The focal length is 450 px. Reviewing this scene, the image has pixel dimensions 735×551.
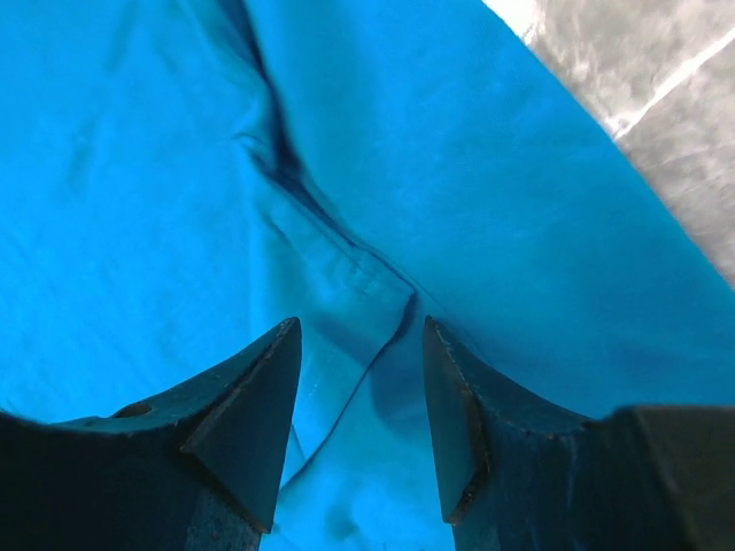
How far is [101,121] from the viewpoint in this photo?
17.1 cm

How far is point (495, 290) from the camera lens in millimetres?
140

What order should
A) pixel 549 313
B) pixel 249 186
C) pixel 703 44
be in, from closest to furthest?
pixel 703 44 → pixel 549 313 → pixel 249 186

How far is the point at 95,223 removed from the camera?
19.2 cm

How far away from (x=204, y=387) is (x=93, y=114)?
5.48 inches

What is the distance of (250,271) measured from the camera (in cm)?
17.1

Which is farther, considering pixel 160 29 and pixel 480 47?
pixel 160 29

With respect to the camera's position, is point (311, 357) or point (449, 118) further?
point (311, 357)

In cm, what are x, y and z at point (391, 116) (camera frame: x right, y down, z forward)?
(0.4, -4.6, 13.2)

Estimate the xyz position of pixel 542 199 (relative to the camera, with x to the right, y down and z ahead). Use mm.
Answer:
(46, -21, 126)

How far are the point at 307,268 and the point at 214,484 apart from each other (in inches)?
3.73

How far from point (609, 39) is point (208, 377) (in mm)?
125

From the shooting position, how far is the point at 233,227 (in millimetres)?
168

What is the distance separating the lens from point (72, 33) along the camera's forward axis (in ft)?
0.53

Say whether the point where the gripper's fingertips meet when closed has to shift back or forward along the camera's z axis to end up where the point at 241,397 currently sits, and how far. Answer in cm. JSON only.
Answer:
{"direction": "back", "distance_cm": 6.3}

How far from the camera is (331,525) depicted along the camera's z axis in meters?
0.21

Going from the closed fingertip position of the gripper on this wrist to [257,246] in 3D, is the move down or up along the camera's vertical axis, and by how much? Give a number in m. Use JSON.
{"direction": "up", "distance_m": 0.028}

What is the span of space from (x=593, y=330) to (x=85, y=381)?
24.3 cm

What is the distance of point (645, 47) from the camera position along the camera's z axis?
0.11m

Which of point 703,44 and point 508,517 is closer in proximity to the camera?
point 508,517

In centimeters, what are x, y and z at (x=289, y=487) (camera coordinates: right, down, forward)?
(-4.0, 9.9, 20.8)

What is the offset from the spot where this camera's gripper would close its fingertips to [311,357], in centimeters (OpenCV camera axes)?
(-1.9, 1.4, 2.3)

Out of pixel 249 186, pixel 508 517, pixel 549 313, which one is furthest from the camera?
pixel 249 186

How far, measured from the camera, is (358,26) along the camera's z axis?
126 mm

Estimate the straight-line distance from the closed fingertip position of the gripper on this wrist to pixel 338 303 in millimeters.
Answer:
16

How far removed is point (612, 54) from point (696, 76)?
0.02 m

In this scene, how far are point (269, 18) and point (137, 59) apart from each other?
0.184 feet
